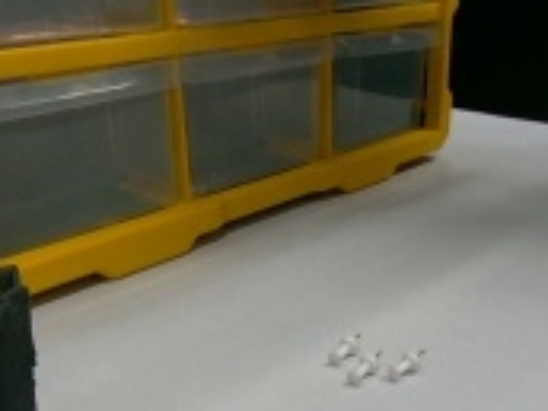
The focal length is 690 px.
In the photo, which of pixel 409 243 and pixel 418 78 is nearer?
pixel 409 243

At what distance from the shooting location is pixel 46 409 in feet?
0.853

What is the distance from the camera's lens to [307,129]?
0.465m

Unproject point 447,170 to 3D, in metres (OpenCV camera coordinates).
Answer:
(0.134, -0.026, 0.531)

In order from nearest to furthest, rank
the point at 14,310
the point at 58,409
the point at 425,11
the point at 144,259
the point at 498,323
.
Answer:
the point at 14,310
the point at 58,409
the point at 498,323
the point at 144,259
the point at 425,11

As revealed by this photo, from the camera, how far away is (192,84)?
0.382m

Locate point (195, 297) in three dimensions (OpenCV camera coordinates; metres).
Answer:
(-0.039, 0.047, 0.347)

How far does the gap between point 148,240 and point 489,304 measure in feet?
0.595

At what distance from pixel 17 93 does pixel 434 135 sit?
33.5 centimetres

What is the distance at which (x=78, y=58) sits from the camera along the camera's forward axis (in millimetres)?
334

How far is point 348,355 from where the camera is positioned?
0.292m

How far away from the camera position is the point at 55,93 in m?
0.328

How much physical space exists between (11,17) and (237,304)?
16.4 centimetres

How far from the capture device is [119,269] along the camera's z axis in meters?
0.369

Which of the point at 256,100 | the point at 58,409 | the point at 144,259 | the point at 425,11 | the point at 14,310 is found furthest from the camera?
the point at 425,11

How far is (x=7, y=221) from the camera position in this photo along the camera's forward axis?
1.102 feet

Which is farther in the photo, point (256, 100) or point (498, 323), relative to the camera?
point (256, 100)

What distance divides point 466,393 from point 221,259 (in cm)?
16.8

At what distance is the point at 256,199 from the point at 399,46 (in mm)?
160

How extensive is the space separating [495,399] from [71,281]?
221mm

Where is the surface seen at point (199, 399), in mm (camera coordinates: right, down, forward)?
(-29, 76, 265)

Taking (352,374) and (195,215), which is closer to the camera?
(352,374)

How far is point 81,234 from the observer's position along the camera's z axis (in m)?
0.363
